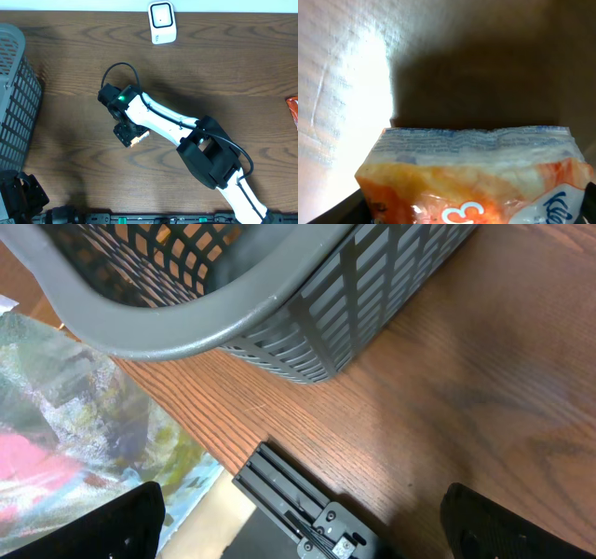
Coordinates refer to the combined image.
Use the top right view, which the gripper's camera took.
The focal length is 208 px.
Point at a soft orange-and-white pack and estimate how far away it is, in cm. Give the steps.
Position in the image: (471, 166)
Edges: (355, 175), (591, 175)
Span in the image = 591 − 355 = 236 px
Real span ≈ 7.6 cm
Distance from the camera = focal length × real span / span in the image = 208 × 7.6 / 236 = 6.7 cm
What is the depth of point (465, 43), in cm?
6.7
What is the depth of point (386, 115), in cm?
8.2
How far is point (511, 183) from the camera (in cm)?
6.2
